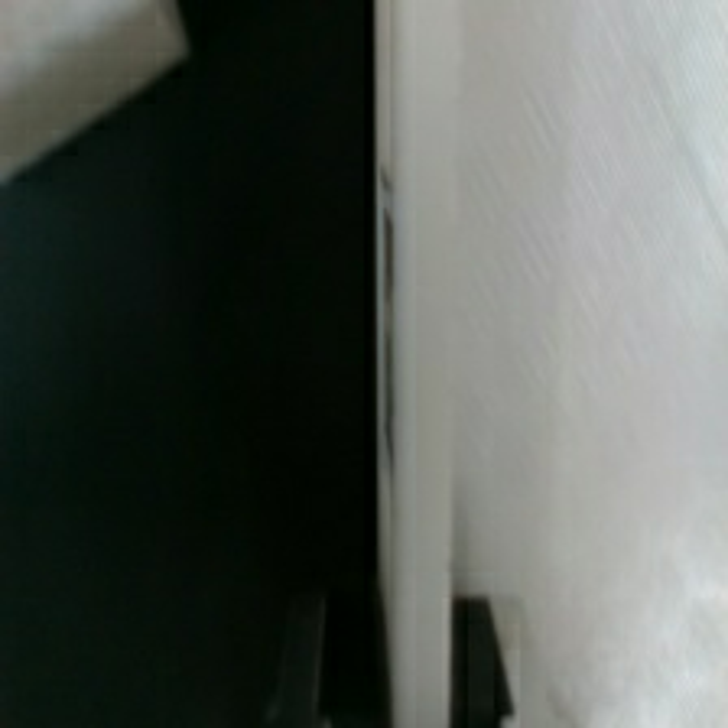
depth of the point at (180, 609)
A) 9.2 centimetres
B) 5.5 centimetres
A) 9.2 centimetres
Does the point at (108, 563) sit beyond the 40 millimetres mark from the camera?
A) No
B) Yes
B) Yes
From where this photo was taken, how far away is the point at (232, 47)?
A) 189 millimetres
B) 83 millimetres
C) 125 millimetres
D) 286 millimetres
B) 83 millimetres
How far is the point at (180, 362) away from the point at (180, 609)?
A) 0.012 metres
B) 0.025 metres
B) 0.025 metres
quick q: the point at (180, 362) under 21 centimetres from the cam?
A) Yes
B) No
A) Yes
